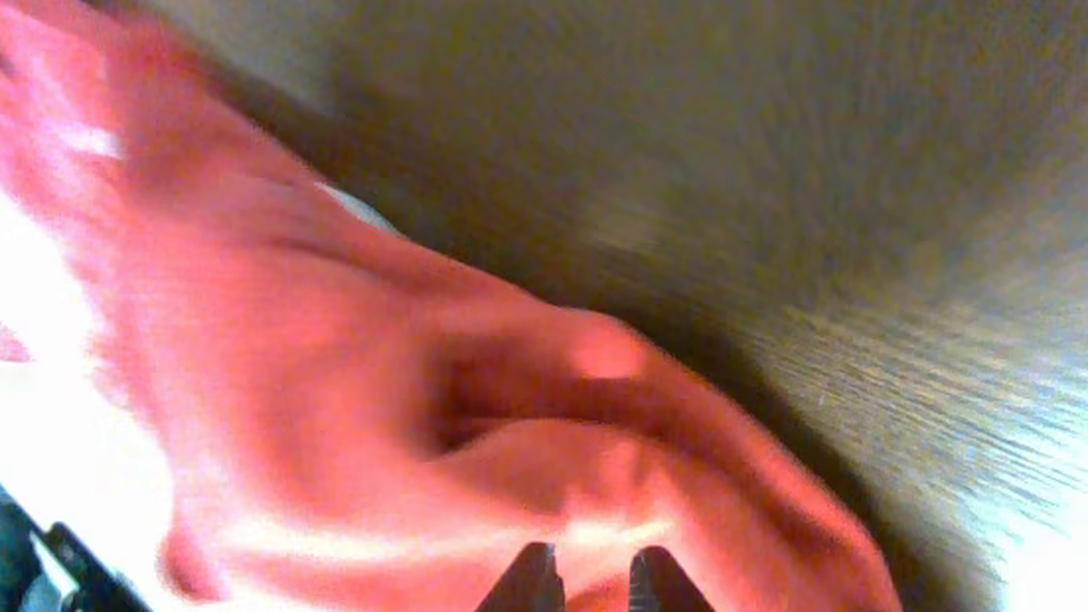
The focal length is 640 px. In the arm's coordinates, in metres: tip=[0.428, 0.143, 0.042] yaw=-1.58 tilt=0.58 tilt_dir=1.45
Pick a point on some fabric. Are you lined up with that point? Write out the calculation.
Fabric: at (411, 421)
Spot straight below the gripper: (660, 505)
Offset right in the picture ~ -0.048 m
Offset up in the picture ~ 0.009 m
Picture right, in the arm's axes = (cos(yaw), sin(yaw)) = (cos(-1.58), sin(-1.58)) = (-0.009, -1.000)
Picture up, in the arm's axes = (-sin(yaw), cos(yaw)) = (1.000, -0.009)
Move = offset right * picture right + offset up * picture up = -0.048 * (-0.009, -1.000) + 0.009 * (1.000, -0.009) = (0.009, 0.048) m
Target = tip + move = (0.428, 0.143) + (0.009, 0.048) = (0.437, 0.191) m
Length of the move = sqrt(0.009**2 + 0.048**2) = 0.049 m
Lined up (within 0.02 m)? 0.049 >= 0.02, so no
